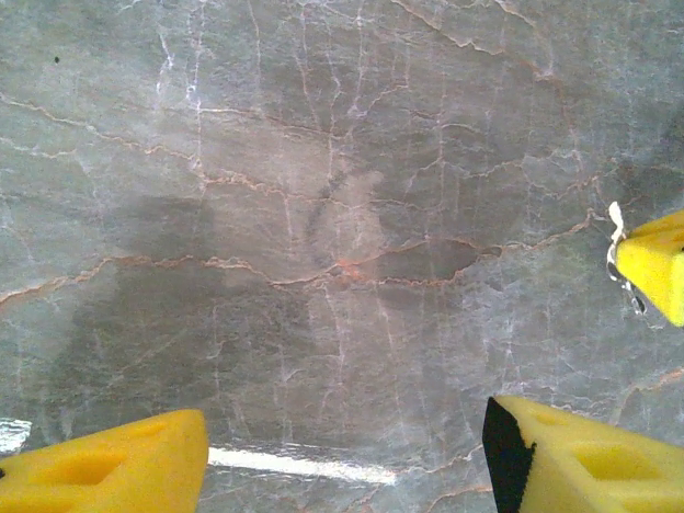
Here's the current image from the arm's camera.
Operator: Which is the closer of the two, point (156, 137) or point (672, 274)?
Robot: Point (156, 137), I think.
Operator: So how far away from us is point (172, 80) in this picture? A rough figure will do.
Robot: 13 cm.
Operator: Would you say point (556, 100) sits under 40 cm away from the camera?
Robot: Yep.
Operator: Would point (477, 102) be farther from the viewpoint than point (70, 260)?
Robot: Yep.
